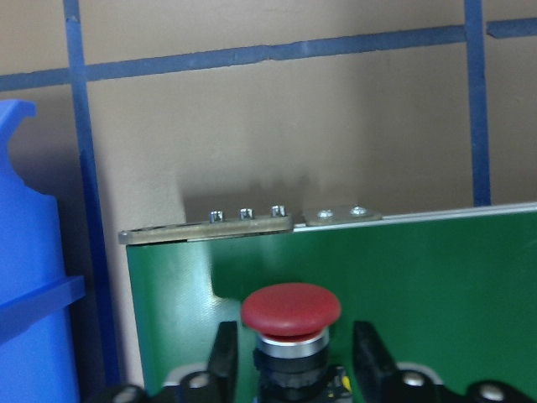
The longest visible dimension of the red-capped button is 0.039 m.
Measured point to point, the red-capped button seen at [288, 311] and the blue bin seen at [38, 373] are 0.161 m apart.
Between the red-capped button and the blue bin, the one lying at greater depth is the blue bin.
